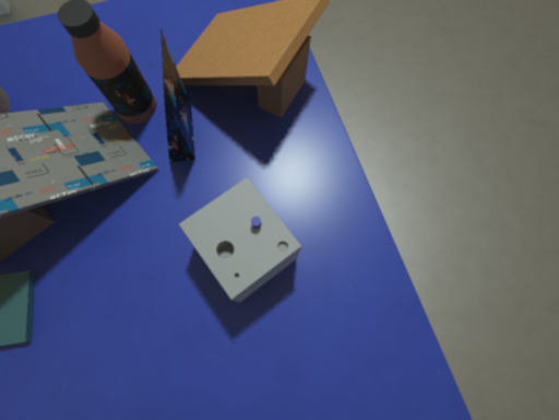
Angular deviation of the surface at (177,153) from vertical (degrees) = 0°
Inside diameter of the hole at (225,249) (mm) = 16 mm
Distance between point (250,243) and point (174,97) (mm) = 162 mm
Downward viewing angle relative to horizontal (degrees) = 73°
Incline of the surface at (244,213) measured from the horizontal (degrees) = 0°
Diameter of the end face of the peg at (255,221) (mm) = 9 mm
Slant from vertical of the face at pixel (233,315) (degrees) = 90°
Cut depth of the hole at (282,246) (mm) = 4 mm
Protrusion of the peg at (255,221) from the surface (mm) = 11 mm
